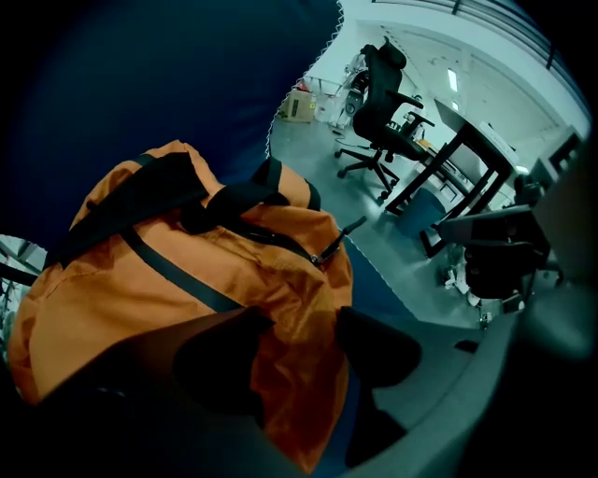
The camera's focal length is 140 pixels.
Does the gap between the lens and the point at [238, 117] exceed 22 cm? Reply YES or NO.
NO
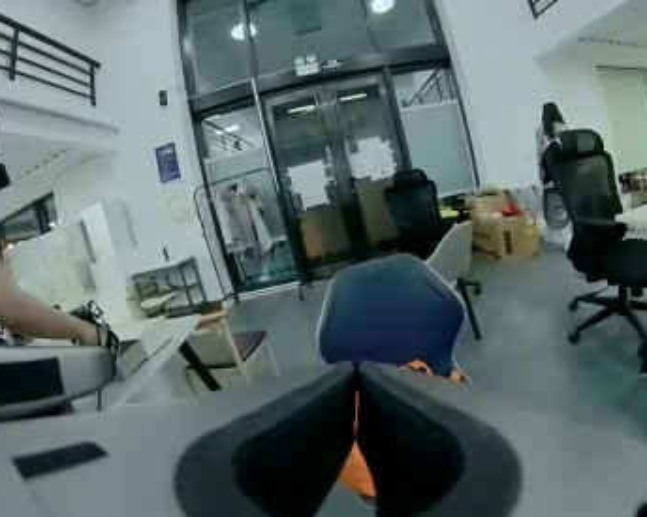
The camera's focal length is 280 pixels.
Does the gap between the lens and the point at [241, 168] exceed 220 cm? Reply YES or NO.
YES
